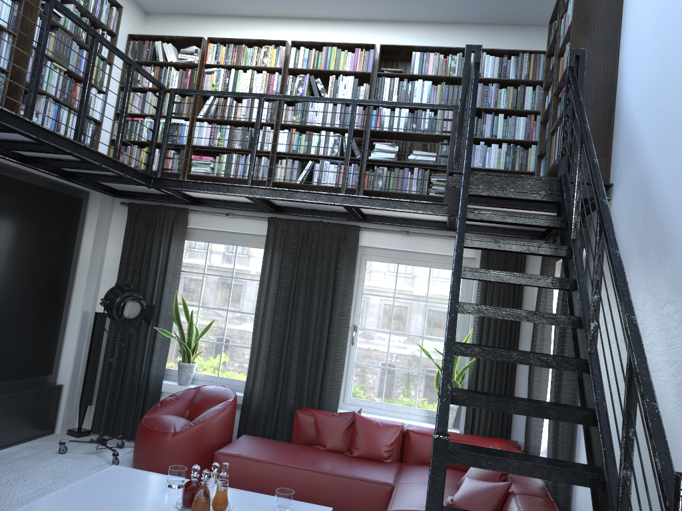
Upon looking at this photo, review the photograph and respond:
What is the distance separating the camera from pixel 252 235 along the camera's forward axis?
6.14 metres

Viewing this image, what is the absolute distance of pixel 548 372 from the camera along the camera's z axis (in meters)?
4.73

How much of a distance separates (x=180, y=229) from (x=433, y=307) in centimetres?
267

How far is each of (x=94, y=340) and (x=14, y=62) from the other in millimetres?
2741

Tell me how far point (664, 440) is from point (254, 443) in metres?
3.96

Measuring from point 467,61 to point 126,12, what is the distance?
13.5 ft

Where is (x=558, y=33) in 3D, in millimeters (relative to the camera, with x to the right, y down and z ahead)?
(1601, -1461, 4344)

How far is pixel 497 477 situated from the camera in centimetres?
402

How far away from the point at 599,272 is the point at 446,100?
3.46 meters

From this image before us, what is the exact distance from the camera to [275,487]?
4539 millimetres

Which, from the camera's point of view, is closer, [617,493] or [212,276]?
[617,493]

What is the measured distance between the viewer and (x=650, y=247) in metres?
2.67

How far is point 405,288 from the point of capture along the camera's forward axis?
5.80 m

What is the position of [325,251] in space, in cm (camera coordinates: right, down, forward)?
(-15, 19, 575)

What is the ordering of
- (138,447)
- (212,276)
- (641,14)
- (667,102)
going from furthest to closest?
(212,276), (138,447), (641,14), (667,102)

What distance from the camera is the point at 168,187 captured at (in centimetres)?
523

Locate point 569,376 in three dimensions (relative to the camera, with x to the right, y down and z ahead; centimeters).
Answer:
(145, 92, 375)

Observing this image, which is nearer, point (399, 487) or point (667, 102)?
point (667, 102)

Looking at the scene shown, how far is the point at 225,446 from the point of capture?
15.8 ft

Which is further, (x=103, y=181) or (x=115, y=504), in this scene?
(x=103, y=181)

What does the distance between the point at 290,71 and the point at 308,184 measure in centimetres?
121

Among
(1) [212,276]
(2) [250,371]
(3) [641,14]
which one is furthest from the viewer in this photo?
(1) [212,276]

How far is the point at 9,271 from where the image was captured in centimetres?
510
